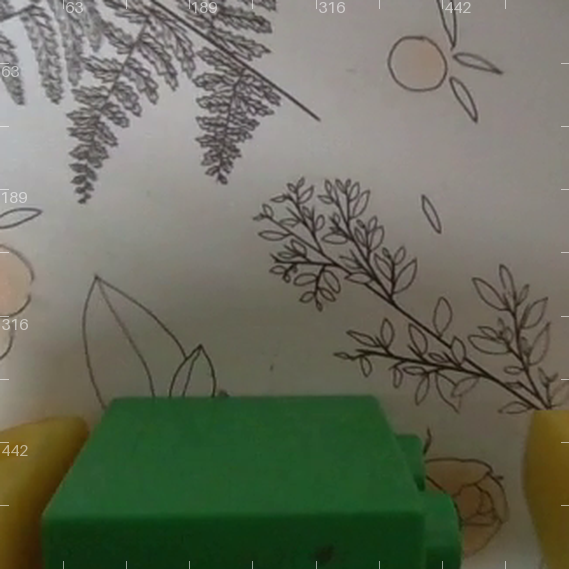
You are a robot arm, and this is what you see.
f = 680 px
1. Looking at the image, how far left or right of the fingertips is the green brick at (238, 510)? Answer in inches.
0.3 inches to the left
